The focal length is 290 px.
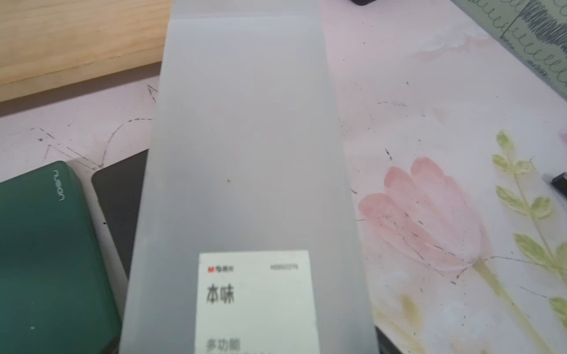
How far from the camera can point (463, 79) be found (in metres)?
0.383

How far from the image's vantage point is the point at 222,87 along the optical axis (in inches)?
4.60

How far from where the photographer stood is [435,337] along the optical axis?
9.21 inches

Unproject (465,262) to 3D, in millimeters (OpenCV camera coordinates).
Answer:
(150, 67, 268)

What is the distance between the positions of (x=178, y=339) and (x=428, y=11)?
0.505 meters

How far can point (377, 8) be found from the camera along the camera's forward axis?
1.408ft

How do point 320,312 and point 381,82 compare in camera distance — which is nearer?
point 320,312

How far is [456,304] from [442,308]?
1.2cm

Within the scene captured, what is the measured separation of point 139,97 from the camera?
0.946ft

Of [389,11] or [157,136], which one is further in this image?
[389,11]

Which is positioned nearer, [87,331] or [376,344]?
[376,344]

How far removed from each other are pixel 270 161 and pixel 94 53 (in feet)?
0.687

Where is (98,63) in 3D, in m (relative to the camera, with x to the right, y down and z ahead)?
(-0.150, -0.086, 0.221)

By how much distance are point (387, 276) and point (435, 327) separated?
0.148ft

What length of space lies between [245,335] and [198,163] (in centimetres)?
5.3

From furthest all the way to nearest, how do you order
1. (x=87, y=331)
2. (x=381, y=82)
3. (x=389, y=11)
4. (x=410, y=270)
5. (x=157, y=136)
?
(x=389, y=11) > (x=381, y=82) > (x=410, y=270) > (x=87, y=331) > (x=157, y=136)

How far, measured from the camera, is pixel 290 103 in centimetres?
11.6

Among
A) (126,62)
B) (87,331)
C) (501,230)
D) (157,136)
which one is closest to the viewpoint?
(157,136)

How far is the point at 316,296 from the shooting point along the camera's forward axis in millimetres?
80

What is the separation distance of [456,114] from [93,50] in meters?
0.368

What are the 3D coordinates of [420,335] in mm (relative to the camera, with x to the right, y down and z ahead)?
(99, 110, 233)

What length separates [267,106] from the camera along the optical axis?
115 millimetres

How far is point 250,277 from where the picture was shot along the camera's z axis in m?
0.081
